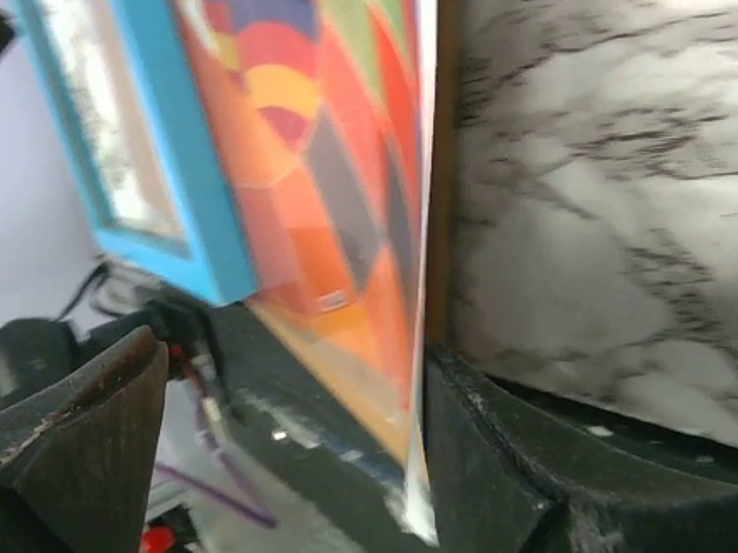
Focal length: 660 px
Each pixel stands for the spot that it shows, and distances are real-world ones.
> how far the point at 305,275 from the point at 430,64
about 12.9 cm
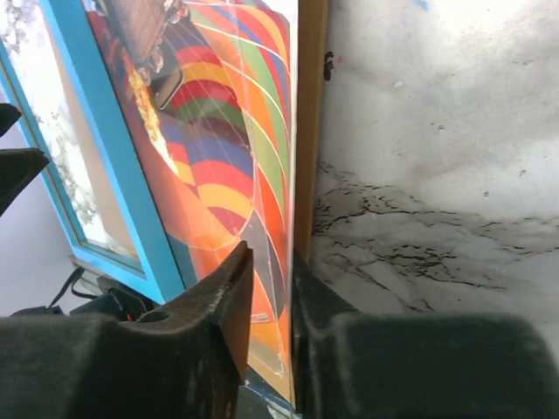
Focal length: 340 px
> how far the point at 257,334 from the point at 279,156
about 12.8 cm
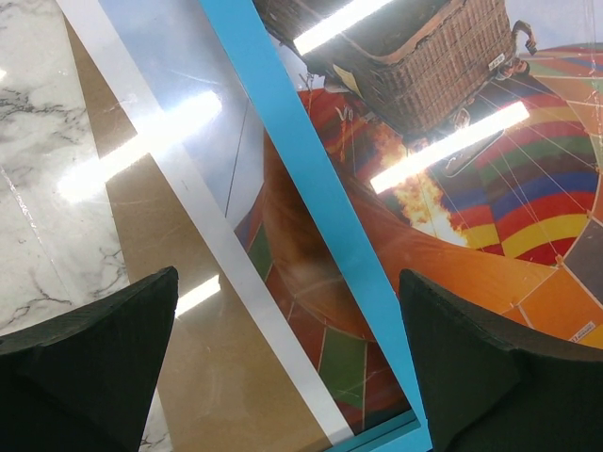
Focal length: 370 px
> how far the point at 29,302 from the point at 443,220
about 23.5 cm
